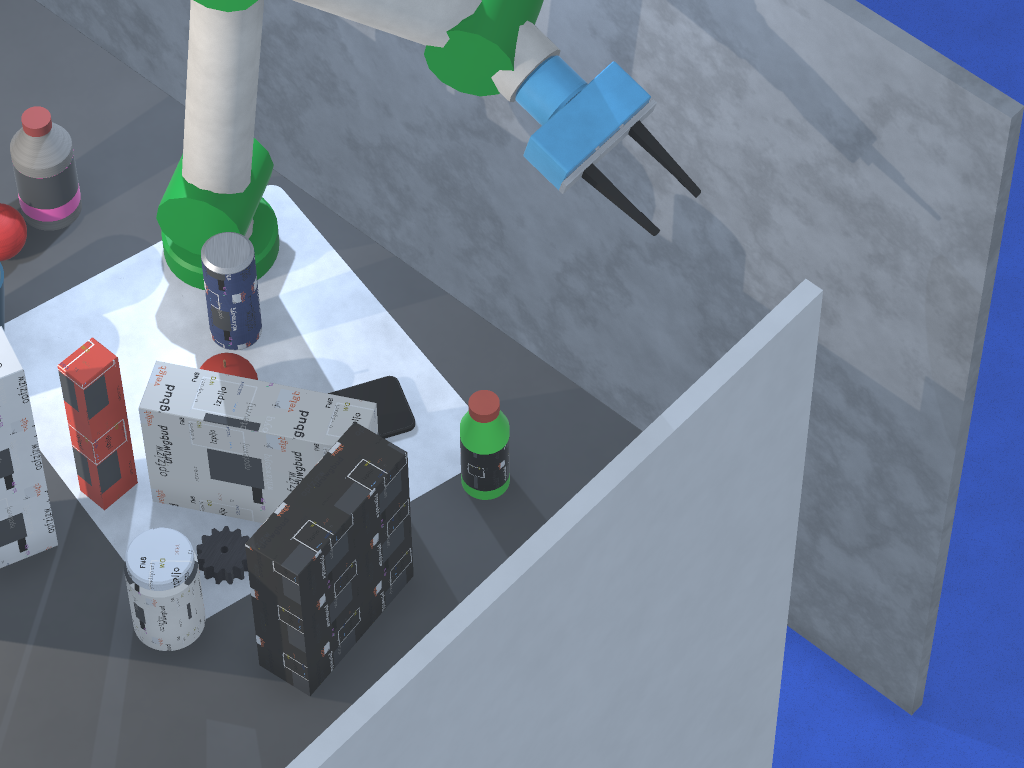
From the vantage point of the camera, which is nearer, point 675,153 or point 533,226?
point 675,153

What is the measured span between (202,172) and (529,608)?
710 mm

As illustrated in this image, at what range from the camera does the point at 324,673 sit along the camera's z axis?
3.359 m

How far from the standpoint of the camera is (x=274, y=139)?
14.319 ft

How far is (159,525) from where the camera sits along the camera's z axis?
3.473 metres

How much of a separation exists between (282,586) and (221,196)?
501 mm

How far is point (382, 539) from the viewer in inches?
130.69

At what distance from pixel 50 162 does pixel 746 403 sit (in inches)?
33.39

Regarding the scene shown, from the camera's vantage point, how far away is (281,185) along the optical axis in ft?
12.227

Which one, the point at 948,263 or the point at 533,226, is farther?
the point at 533,226

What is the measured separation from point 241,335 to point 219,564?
27.2 cm

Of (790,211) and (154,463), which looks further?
(790,211)

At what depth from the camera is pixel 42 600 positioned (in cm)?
342.2

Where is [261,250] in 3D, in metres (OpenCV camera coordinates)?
(-0.257, -0.137, 3.630)

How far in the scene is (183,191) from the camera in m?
3.548

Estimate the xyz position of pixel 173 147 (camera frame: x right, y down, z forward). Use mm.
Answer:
(-359, -251, 3758)

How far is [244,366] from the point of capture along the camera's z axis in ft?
11.551
